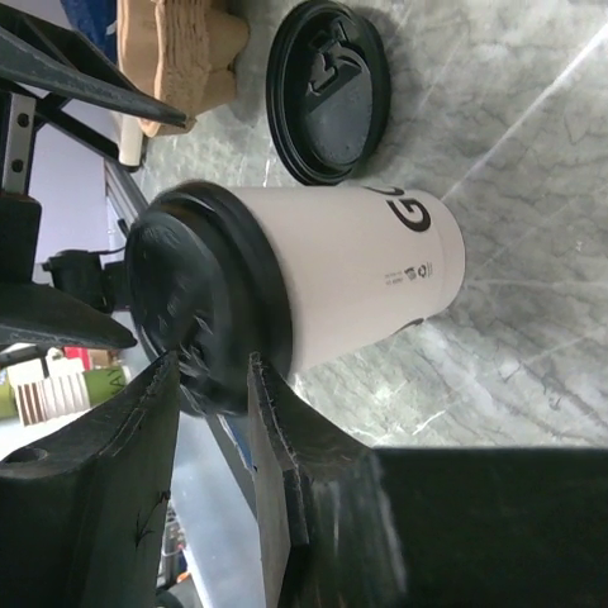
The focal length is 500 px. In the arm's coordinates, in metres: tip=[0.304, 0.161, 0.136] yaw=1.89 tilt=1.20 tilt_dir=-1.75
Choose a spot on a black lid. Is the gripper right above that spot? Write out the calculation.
Black lid: pixel (327, 69)
Where the gripper would land: (298, 343)
Offset right in the image ≈ -0.124 m (measured in the arm's xy plane; from this camera angle, the point appears right of the landing spot)
Offset up in the image ≈ 0.084 m
Image right, in the arm's axes = (cos(yaw), sin(yaw)) = (cos(1.89), sin(1.89)) = (-0.314, 0.949)
Image up, in the arm's axes = (-sin(yaw), cos(yaw)) = (-0.949, -0.314)
Move = offset right · image right + offset up · image up = -0.124 · (-0.314, 0.949) + 0.084 · (-0.949, -0.314) = (-0.041, -0.144) m
New position = tip + move = (0.304, 0.161) + (-0.041, -0.144) = (0.263, 0.017) m
Length of the move = √((-0.041)² + (-0.144)²) = 0.150 m
Lined up (within 0.02 m)? 0.150 ≥ 0.02, so no
